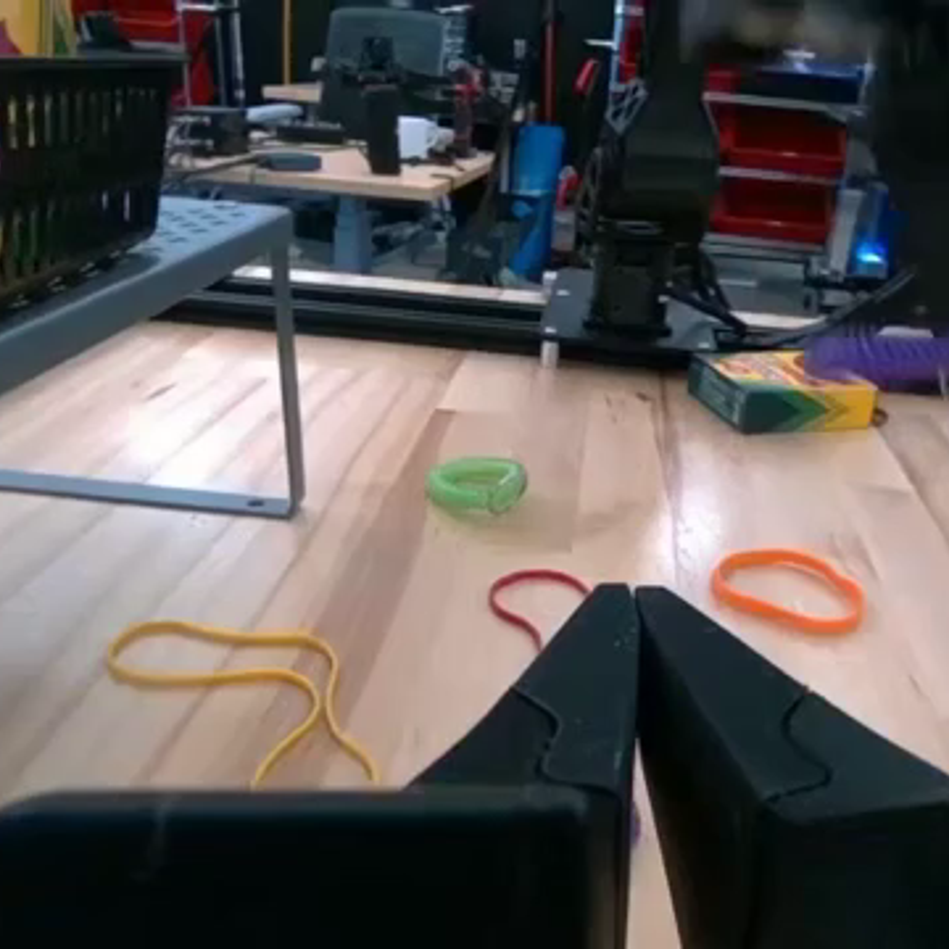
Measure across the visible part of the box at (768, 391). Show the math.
True size ≈ 11.5 cm
Opposite edges: (692, 394), (876, 388)
Size in the image = sqrt((876 - 692)^2 + (394 - 388)^2) = 184 px
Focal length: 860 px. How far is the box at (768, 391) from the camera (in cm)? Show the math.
Depth = focal length * true size / size in the image = 860 * 11.5 / 184 = 53.8 cm
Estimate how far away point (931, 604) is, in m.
0.366
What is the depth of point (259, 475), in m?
0.426
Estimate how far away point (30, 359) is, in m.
0.194
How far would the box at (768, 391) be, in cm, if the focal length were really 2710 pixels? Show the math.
Depth = focal length * true size / size in the image = 2710 * 11.5 / 184 = 169.4 cm
